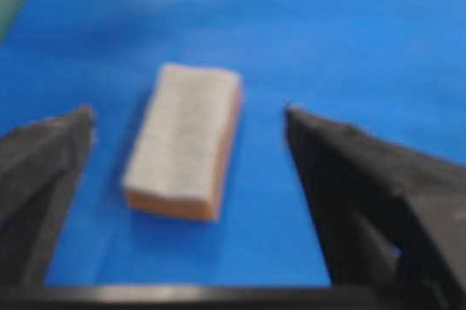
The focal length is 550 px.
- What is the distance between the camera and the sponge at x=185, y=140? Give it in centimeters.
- 33.5 cm
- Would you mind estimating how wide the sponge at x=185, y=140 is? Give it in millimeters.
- 62 mm
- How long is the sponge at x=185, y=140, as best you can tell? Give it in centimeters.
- 10.1 cm
